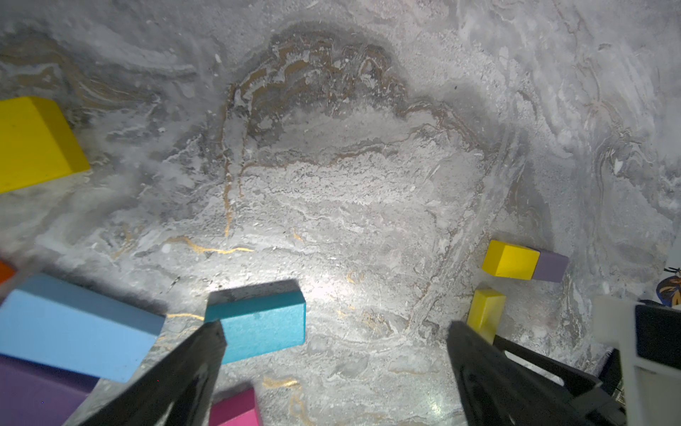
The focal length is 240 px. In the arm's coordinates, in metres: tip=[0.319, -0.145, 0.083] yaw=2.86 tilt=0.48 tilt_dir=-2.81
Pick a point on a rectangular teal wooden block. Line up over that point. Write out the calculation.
Rectangular teal wooden block: pixel (263, 323)
Spot straight below the gripper: (293, 261)
Offset right in the image ≈ -0.023 m
Offset up in the image ≈ -0.029 m
Image right, in the arm's axes = (cos(yaw), sin(yaw)) = (cos(2.86), sin(2.86)) = (-0.961, 0.278)
Image up, in the arm's axes = (-sin(yaw), cos(yaw)) = (-0.278, -0.961)
Move = offset right * image right + offset up * image up = -0.023 * (-0.961, 0.278) + (-0.029) * (-0.278, -0.961) = (0.030, 0.021) m
Target = tip + move = (0.319, -0.145) + (0.030, 0.021) = (0.349, -0.124) m
Length of the move = sqrt(0.030^2 + 0.021^2) = 0.037 m
Lined up before the move (within 0.02 m)? 0.037 >= 0.02, so no
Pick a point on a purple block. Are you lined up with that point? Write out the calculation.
Purple block: pixel (552, 263)
Spot straight below the gripper: (293, 261)
Offset right in the image ≈ 0.275 m
Offset up in the image ≈ -0.044 m
Image right, in the arm's axes = (cos(yaw), sin(yaw)) = (cos(2.86), sin(2.86)) = (-0.961, 0.278)
Image up, in the arm's axes = (-sin(yaw), cos(yaw)) = (-0.278, -0.961)
Move = offset right * image right + offset up * image up = 0.275 * (-0.961, 0.278) + (-0.044) * (-0.278, -0.961) = (-0.252, 0.119) m
Target = tip + move = (0.319, -0.145) + (-0.252, 0.119) = (0.067, -0.026) m
Length of the move = sqrt((-0.252)^2 + 0.119^2) = 0.279 m
Lined up (within 0.02 m)? 0.279 >= 0.02, so no
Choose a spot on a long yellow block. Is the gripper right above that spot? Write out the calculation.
Long yellow block: pixel (488, 304)
Spot straight below the gripper: (293, 261)
Offset right in the image ≈ 0.183 m
Offset up in the image ≈ -0.068 m
Image right, in the arm's axes = (cos(yaw), sin(yaw)) = (cos(2.86), sin(2.86)) = (-0.961, 0.278)
Image up, in the arm's axes = (-sin(yaw), cos(yaw)) = (-0.278, -0.961)
Move = offset right * image right + offset up * image up = 0.183 * (-0.961, 0.278) + (-0.068) * (-0.278, -0.961) = (-0.157, 0.116) m
Target = tip + move = (0.319, -0.145) + (-0.157, 0.116) = (0.162, -0.029) m
Length of the move = sqrt((-0.157)^2 + 0.116^2) = 0.195 m
Lined up (within 0.02 m)? 0.195 >= 0.02, so no
